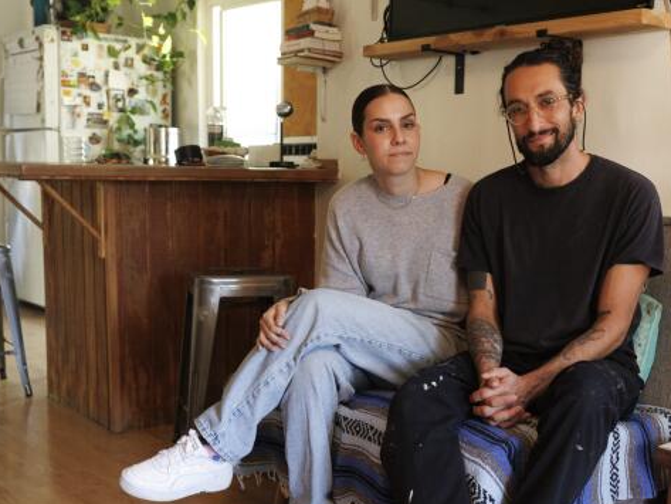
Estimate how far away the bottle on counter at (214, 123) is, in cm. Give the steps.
Endpoints: (215, 105), (215, 146)
Physical size ≈ 17.1 cm
Size in the image = 146 − 105 = 41 px
Focal length ≈ 1000 px
Depth = focal length × physical size ÷ size in the image = 1000 × 17.1 ÷ 41 = 417.1 cm
